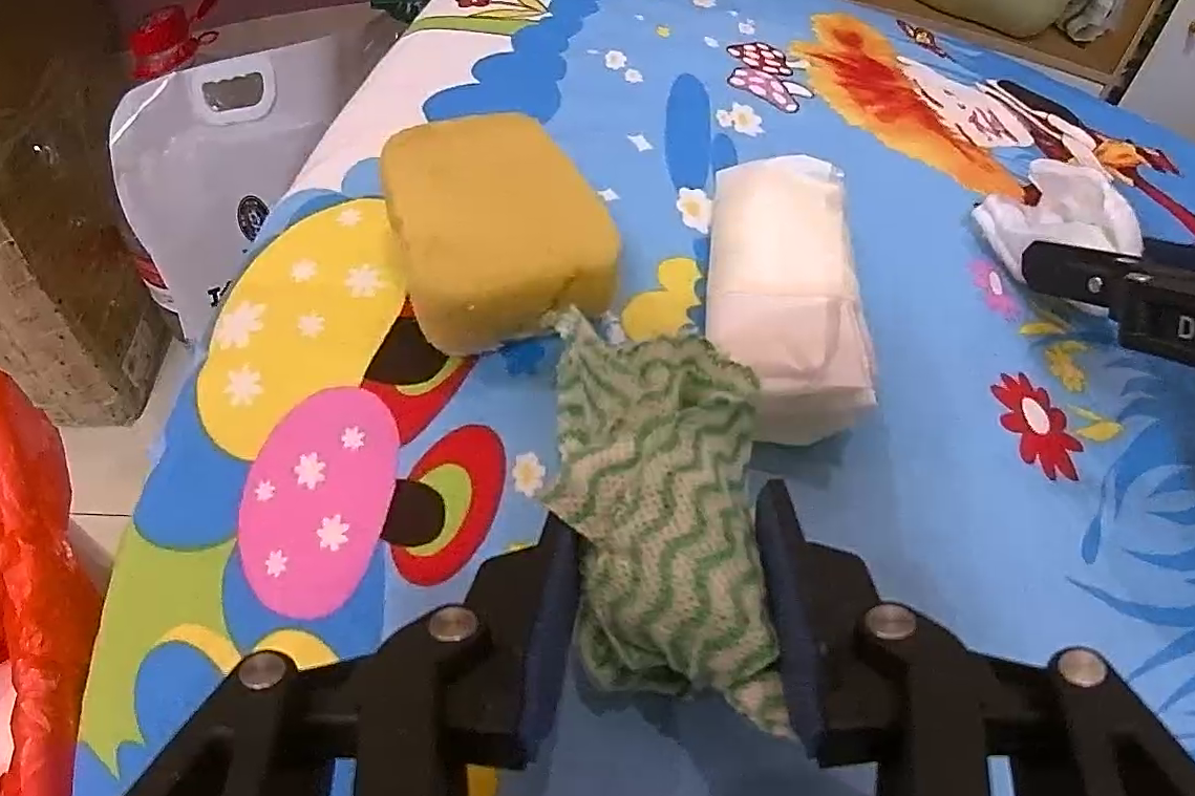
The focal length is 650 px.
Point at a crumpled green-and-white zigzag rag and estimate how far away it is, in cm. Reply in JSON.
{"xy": [666, 494], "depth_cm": 11.0}
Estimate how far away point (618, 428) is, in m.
0.12
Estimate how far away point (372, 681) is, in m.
0.06
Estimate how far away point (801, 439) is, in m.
0.15
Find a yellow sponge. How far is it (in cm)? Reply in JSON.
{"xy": [498, 232], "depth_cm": 14.5}
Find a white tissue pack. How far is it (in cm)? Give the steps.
Location: (787, 295)
Opposite edges: (705, 315), (859, 288)
Size in pixels = √((859 - 705)² + (315 - 288)²) = 156 px
Physical size ≈ 4.0 cm
Depth = focal length × physical size / size in pixels = 650 × 4.0 / 156 = 16.7 cm
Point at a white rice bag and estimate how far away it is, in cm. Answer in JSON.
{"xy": [215, 158], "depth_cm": 43.6}
